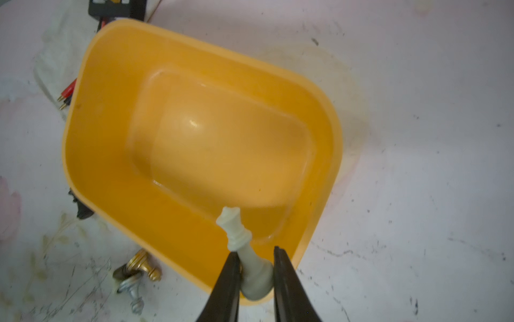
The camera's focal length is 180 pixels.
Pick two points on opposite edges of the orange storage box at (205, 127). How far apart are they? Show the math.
Physical size ≈ 16.3 cm
Edges: (160, 259), (232, 52)
Apparent size = sqrt((232 - 160)^2 + (259 - 52)^2) = 219 px
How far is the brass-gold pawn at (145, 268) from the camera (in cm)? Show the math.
Physical size ≈ 4.0 cm
Edges: (133, 256), (158, 280)
Apparent size = sqrt((158 - 133)^2 + (280 - 256)^2) = 35 px
Distance from the camera = focal length * physical size / apparent size = 180 * 4.0 / 35 = 20.6 cm
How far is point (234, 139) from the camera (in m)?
0.20
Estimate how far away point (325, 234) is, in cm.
17.7
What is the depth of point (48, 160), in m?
0.28
